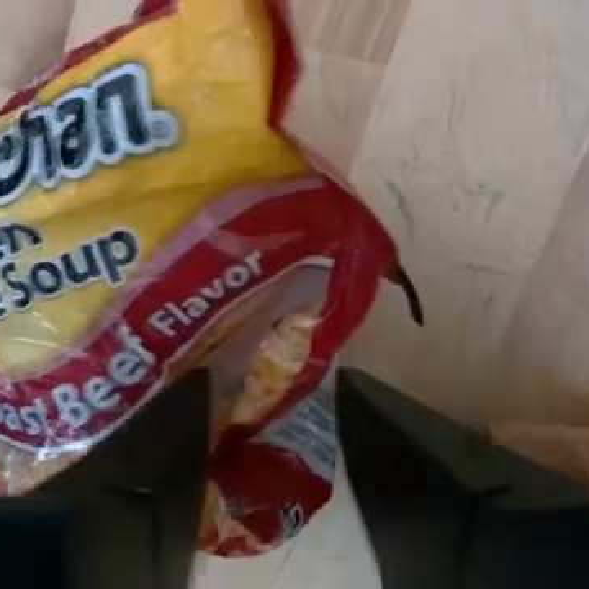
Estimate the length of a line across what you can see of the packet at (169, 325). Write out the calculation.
Actual size ≈ 9.4 cm
Opposite edges: (52, 70), (271, 546)
Size in the image = √((271 − 52)² + (546 − 70)²) = 524 px
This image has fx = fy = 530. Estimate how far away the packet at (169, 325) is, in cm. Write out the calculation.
Depth = focal length × actual size / size in the image = 530 × 9.4 / 524 = 9.5 cm
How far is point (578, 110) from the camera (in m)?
0.113
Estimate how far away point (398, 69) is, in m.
0.126
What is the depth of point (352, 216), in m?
0.082
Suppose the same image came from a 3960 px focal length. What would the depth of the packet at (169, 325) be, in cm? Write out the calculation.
Depth = focal length × actual size / size in the image = 3960 × 9.4 / 524 = 71.0 cm
